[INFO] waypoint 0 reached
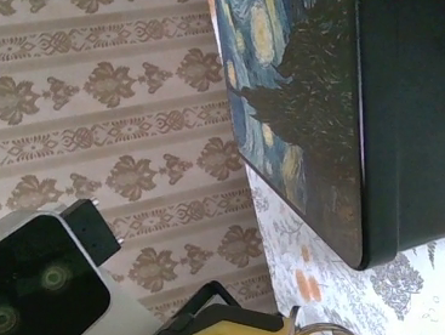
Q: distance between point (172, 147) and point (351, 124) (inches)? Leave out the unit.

23.5

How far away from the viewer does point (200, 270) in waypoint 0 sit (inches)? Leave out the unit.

29.1

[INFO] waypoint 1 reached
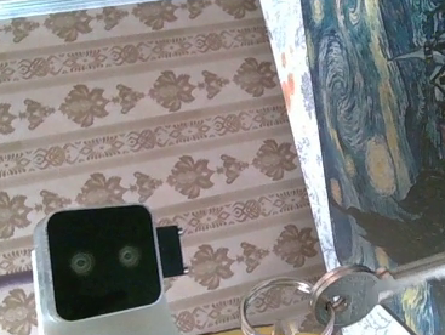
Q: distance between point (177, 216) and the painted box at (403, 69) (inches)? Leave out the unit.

22.9

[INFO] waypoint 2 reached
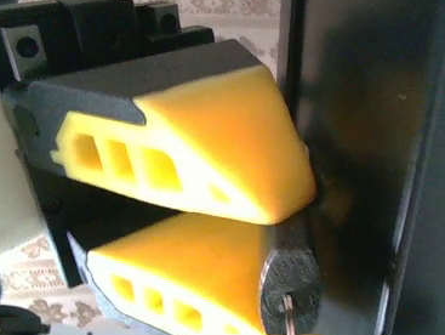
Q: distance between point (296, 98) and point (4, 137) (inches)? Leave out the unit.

3.6

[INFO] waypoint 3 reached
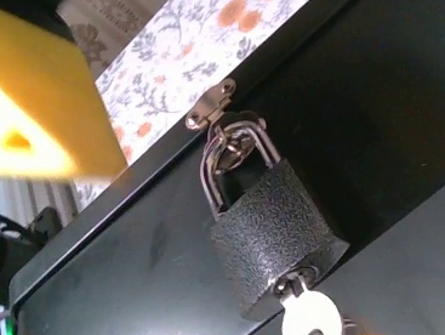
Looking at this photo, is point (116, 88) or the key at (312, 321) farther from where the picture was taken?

point (116, 88)

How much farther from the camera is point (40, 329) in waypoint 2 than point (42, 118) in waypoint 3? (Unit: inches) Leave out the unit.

13.5

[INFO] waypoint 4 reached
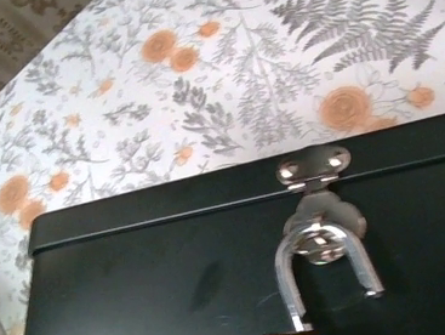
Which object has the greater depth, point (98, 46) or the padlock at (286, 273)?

point (98, 46)

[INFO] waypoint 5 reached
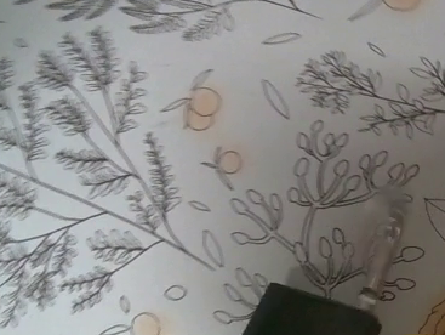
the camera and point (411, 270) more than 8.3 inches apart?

no

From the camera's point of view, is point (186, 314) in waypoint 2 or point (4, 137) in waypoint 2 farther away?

point (4, 137) in waypoint 2

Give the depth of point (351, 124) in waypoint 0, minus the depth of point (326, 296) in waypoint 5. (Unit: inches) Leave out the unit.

1.1

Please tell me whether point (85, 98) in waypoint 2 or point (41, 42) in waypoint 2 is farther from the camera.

point (41, 42) in waypoint 2

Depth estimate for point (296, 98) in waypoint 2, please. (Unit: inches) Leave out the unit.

5.1

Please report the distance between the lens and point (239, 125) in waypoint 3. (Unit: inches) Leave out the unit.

5.7

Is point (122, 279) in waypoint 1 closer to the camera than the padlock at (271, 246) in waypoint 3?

no

